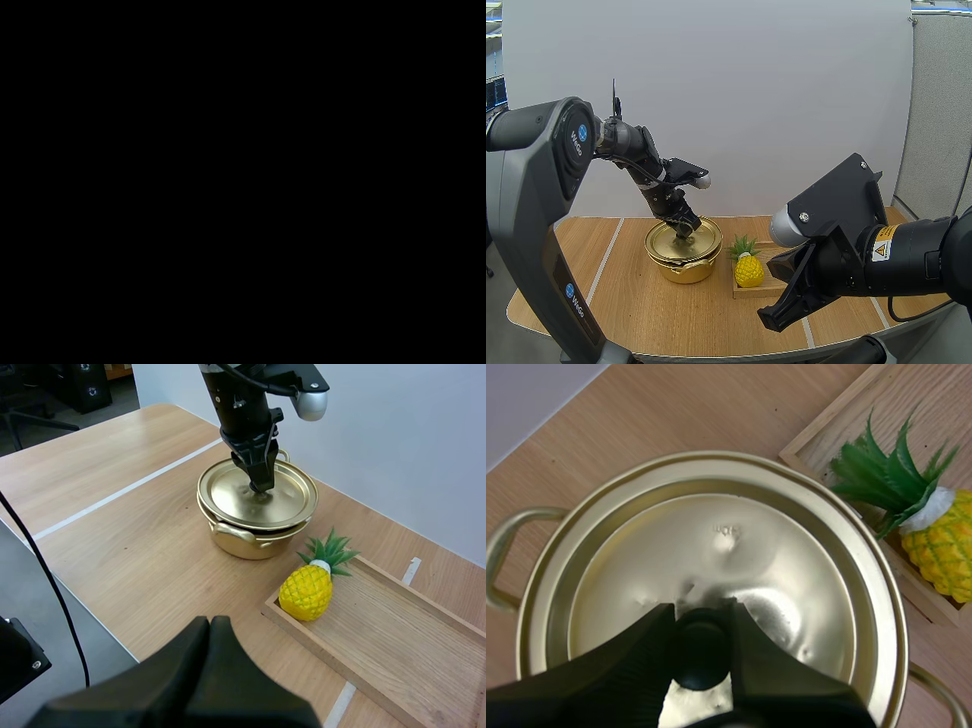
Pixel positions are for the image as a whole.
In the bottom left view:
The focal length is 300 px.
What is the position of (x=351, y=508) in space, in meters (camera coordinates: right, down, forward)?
(0.194, -0.074, 0.536)

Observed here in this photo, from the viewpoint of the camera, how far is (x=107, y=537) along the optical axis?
43.3cm

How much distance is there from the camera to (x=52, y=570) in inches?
15.22

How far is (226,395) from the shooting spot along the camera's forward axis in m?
0.288

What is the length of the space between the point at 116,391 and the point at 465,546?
2582mm

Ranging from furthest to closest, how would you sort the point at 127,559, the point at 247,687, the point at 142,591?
1. the point at 127,559
2. the point at 142,591
3. the point at 247,687

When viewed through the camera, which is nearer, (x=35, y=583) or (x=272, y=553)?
(x=272, y=553)

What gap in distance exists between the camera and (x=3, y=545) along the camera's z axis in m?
1.336

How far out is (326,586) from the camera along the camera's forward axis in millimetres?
338

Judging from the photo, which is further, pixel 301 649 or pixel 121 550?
pixel 121 550

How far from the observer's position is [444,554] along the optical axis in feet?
1.586

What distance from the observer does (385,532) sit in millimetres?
505

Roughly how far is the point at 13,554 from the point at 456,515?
5.320 feet

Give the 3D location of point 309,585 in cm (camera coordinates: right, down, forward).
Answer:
(7.3, 4.1, 33.3)

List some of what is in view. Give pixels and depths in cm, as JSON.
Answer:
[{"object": "pineapple", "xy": [308, 587], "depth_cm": 33.0}, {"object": "long wooden tray", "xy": [394, 644], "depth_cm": 35.9}, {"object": "pot", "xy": [250, 535], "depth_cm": 34.7}]

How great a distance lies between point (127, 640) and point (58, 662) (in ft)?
3.080

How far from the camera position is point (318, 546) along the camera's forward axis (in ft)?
1.226

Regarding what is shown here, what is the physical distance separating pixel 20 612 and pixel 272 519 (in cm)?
124.1
